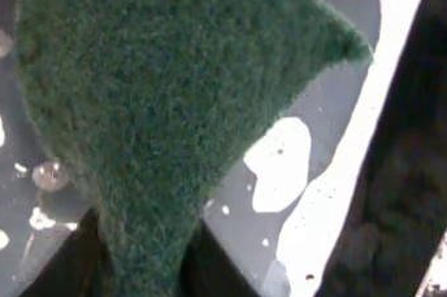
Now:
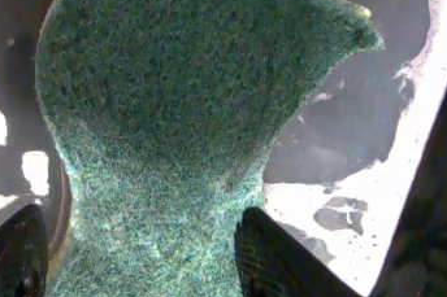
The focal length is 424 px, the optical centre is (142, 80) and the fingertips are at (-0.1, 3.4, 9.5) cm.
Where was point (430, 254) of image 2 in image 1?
[381, 217]
